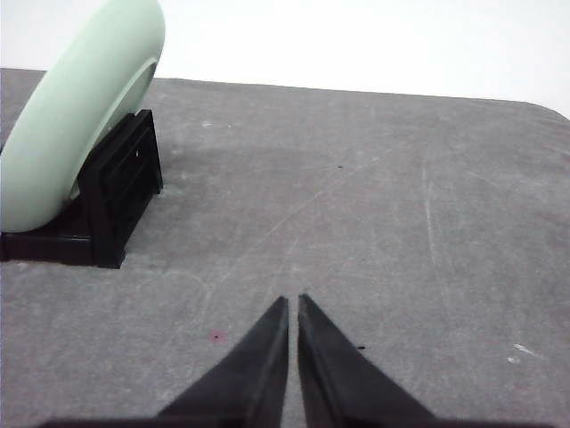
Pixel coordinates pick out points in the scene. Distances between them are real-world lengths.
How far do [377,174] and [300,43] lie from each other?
31.9 centimetres

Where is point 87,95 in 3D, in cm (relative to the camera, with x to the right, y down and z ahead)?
(-10.9, -6.2, 21.5)

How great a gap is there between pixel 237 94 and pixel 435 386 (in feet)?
1.729

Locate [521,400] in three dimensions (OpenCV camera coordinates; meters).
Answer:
(0.129, 0.106, 0.227)

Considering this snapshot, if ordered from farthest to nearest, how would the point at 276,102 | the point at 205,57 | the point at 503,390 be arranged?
1. the point at 205,57
2. the point at 276,102
3. the point at 503,390

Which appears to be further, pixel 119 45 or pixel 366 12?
pixel 366 12

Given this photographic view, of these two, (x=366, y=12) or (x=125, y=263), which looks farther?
(x=366, y=12)

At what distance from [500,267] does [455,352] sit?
106 millimetres

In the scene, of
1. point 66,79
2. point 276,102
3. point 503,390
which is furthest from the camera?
point 276,102

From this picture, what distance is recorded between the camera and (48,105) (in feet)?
0.667

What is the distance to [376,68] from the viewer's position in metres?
0.669

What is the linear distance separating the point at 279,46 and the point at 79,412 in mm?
589

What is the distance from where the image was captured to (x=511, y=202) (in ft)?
1.344

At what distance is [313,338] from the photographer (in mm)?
95

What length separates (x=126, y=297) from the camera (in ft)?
0.898

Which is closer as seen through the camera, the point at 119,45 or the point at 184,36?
the point at 119,45

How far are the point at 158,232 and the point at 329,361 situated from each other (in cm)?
27.9

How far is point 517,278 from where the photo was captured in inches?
12.36

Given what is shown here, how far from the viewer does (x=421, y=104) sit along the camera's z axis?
2.151 ft

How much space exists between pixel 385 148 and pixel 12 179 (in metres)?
0.395

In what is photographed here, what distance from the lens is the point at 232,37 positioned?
0.648 metres

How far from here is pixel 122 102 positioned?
0.270 meters

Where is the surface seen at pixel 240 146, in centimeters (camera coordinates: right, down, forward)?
(-6.2, -7.9, 48.3)
